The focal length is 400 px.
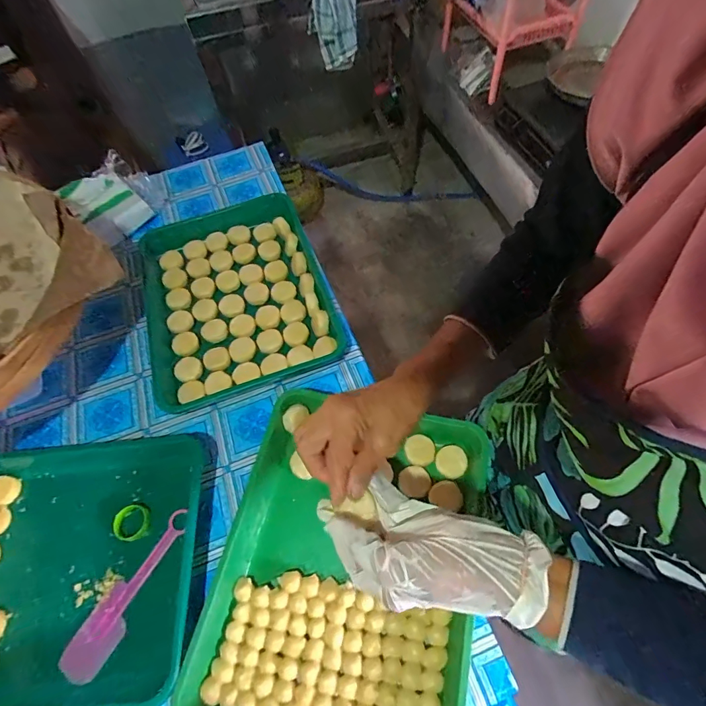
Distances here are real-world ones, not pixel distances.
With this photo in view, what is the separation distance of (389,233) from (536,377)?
1355 millimetres

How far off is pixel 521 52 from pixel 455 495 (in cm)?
134.1

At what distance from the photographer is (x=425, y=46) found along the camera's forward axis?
141.8cm

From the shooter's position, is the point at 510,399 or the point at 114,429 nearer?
the point at 510,399

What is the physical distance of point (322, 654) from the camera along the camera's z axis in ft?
1.39

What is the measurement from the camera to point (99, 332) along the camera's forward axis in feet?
2.19

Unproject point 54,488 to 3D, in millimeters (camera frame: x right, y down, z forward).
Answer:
(-403, 183, 543)

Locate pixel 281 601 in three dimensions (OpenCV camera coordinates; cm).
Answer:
(-8.0, 27.7, 45.0)

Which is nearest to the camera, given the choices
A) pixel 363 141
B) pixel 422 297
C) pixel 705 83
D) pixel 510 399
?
pixel 705 83

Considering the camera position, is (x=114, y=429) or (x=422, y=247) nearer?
(x=114, y=429)

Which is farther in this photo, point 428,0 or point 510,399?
point 428,0

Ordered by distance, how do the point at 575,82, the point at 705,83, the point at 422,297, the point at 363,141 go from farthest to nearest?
the point at 363,141 → the point at 422,297 → the point at 575,82 → the point at 705,83

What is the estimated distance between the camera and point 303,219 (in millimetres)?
1744

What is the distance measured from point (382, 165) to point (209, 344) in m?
1.53

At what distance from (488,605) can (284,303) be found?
488 mm

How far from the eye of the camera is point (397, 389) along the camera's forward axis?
35.4 centimetres

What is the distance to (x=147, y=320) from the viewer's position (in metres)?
0.67

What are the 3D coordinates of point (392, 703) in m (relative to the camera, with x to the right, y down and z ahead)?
(0.040, 0.353, 0.406)

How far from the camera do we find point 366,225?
174.2 centimetres

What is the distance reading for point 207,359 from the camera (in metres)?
0.60

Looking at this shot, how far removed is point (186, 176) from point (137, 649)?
0.79 meters

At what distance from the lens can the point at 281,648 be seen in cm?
43.0

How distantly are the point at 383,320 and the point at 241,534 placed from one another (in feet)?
3.87
